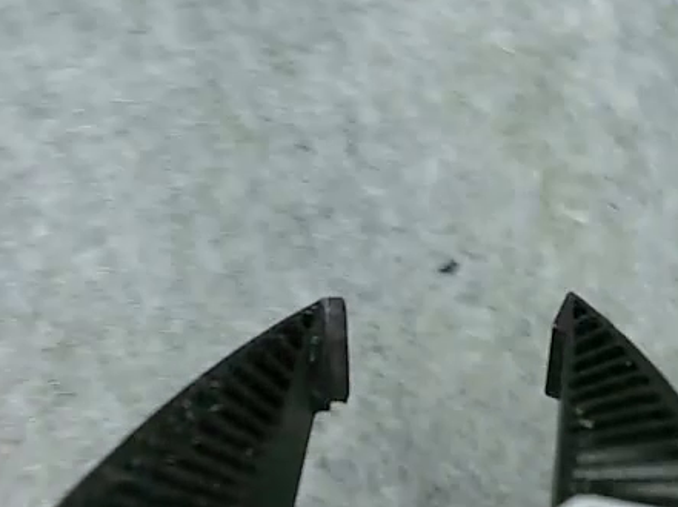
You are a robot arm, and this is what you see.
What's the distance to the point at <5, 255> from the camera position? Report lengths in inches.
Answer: About 8.4in.
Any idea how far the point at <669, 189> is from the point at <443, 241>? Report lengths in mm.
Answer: About 71mm.
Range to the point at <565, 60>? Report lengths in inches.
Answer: About 8.1in.
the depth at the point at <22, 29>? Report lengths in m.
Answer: About 0.221m.
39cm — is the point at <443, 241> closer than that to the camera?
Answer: Yep.
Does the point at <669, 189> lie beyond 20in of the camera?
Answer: Nope.
